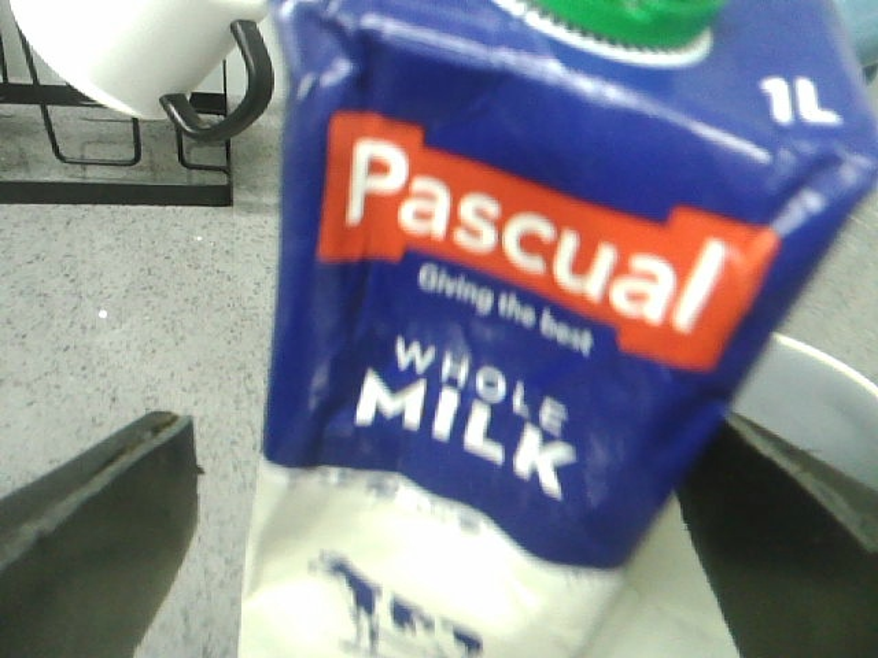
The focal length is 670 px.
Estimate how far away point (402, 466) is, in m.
0.11
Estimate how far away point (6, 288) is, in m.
0.31
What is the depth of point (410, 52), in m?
0.07
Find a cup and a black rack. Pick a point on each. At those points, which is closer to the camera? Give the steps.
Cup: pixel (135, 55), depth ≈ 30.8 cm
Black rack: pixel (77, 178), depth ≈ 37.5 cm
Depths: 30.8 < 37.5
Closer to the camera: cup
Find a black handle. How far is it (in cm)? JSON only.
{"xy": [187, 119], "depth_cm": 33.7}
